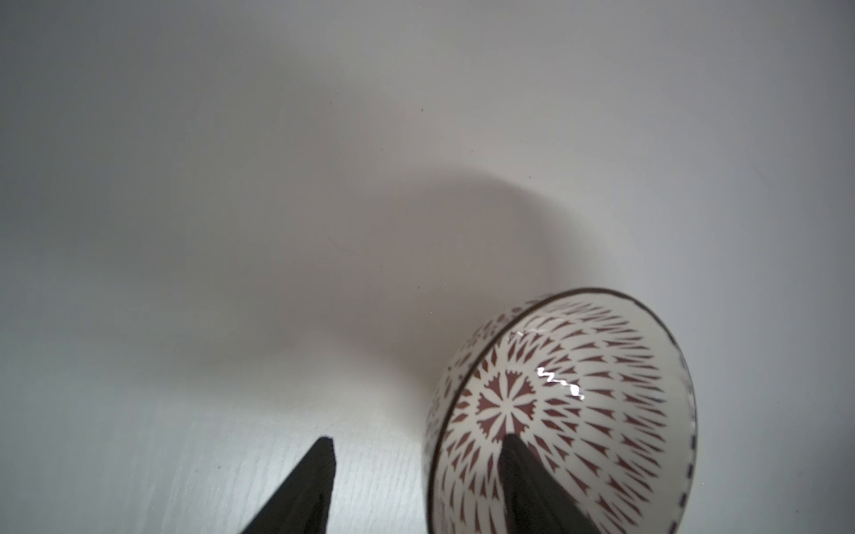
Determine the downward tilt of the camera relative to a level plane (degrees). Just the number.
72
